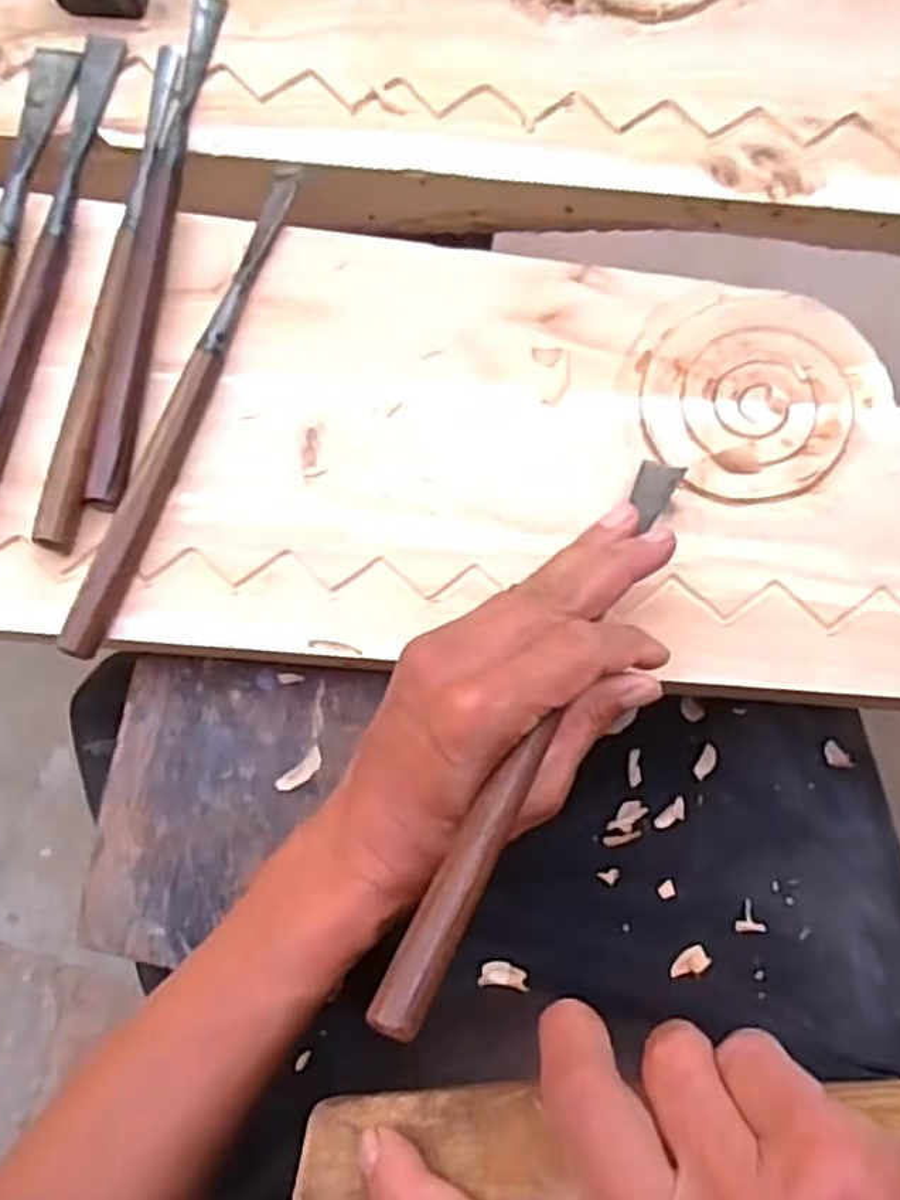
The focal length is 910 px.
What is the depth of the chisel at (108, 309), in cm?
43.3
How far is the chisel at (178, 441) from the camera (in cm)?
42.6
